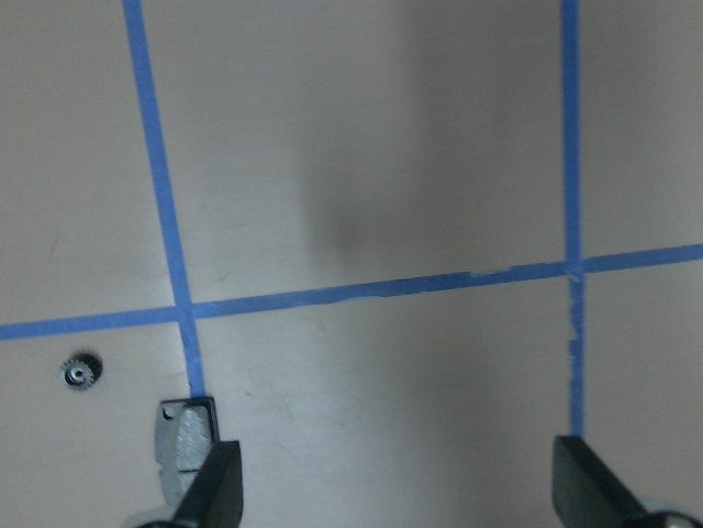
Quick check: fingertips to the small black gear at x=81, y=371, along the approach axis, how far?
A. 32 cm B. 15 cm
B

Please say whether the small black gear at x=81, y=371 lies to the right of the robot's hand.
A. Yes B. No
B

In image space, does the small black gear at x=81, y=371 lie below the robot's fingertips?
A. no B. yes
A

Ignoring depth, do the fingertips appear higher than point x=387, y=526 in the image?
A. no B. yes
B

